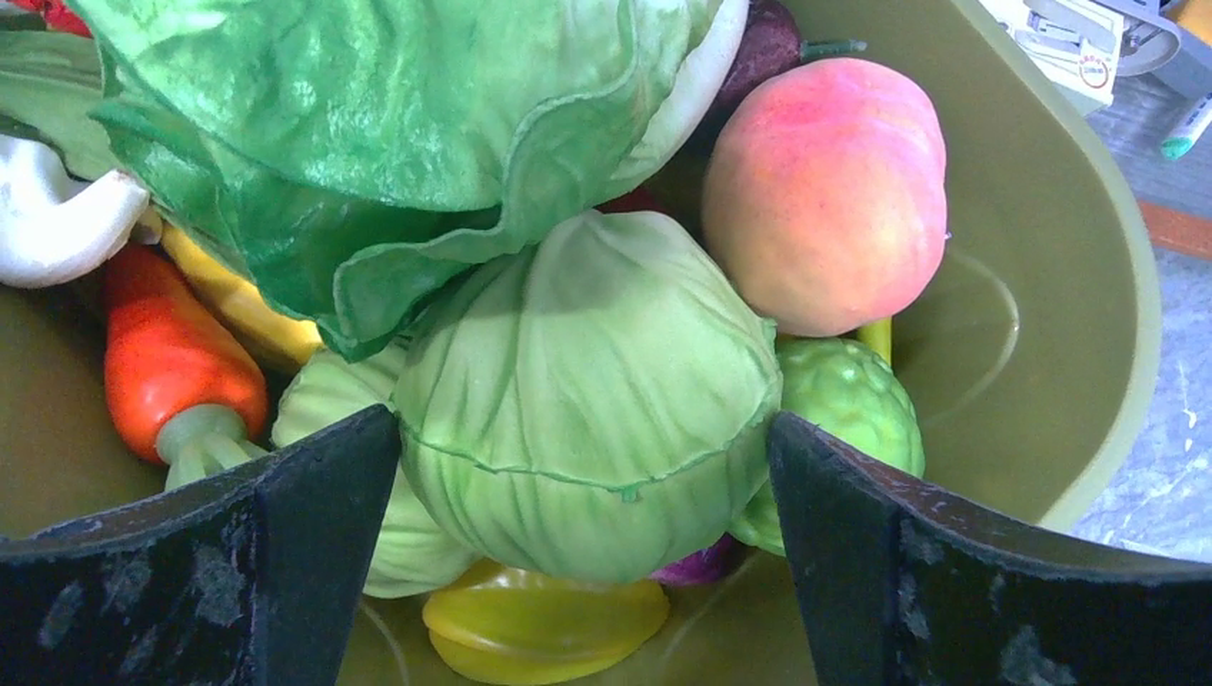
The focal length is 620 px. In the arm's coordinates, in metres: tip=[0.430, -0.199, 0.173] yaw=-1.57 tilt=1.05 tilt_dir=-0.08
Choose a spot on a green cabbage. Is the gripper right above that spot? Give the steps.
Green cabbage: at (363, 142)
Going straight down, the gripper lands at: (579, 419)
Error right in the picture ≈ -0.039 m
Error up in the picture ≈ 0.040 m
Picture right, in the arm's axes = (cos(yaw), sin(yaw)) = (cos(-1.57), sin(-1.57)) = (0.001, -1.000)
Picture up, in the arm's axes = (-sin(yaw), cos(yaw)) = (1.000, 0.001)
Move = error right * picture right + error up * picture up = -0.039 * (0.001, -1.000) + 0.040 * (1.000, 0.001) = (0.040, 0.039) m
Goal = tip + move = (0.430, -0.199) + (0.040, 0.039) = (0.470, -0.160) m
Length of the move = sqrt(0.040^2 + 0.039^2) = 0.056 m
Lined up (within 0.02 m)? 0.056 >= 0.02, so no
